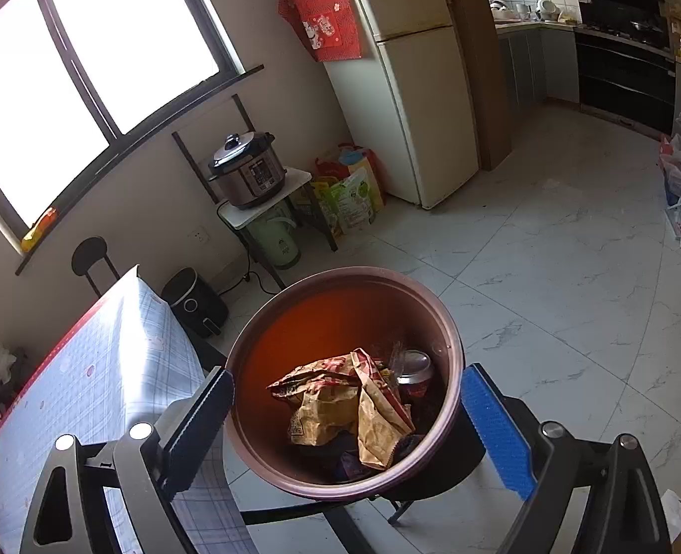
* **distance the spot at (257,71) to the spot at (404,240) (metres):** 1.10
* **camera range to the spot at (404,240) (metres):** 1.40
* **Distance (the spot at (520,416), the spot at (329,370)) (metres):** 0.25
